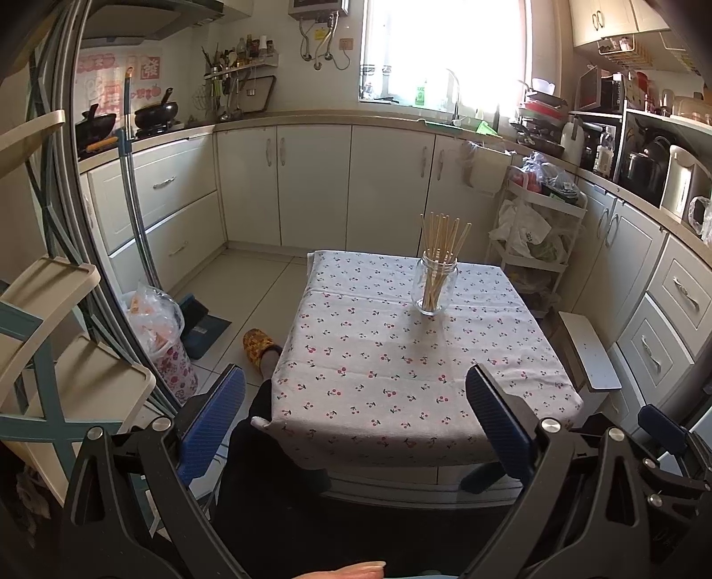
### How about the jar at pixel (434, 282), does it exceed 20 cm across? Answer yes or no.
No

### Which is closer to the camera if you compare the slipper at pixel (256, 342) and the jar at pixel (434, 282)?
The jar

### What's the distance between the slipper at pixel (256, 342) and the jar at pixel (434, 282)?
About 26.6 in

